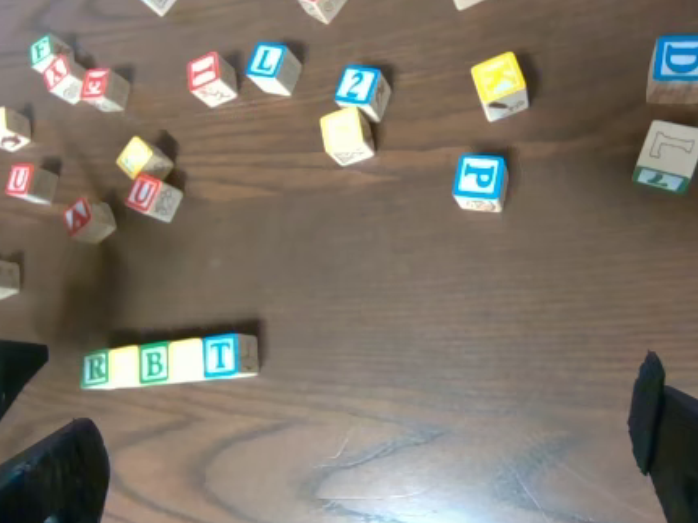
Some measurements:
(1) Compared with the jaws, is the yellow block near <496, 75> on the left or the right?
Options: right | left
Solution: right
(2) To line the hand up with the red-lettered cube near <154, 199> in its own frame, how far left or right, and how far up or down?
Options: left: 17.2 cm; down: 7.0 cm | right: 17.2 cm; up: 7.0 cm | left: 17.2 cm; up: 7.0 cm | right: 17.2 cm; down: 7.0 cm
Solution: left: 17.2 cm; down: 7.0 cm
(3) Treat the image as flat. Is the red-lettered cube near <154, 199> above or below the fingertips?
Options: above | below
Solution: above
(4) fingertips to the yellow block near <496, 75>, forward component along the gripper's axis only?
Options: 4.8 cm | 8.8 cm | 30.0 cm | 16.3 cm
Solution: 30.0 cm
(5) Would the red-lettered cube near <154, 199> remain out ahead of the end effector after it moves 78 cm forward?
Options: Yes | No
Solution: No
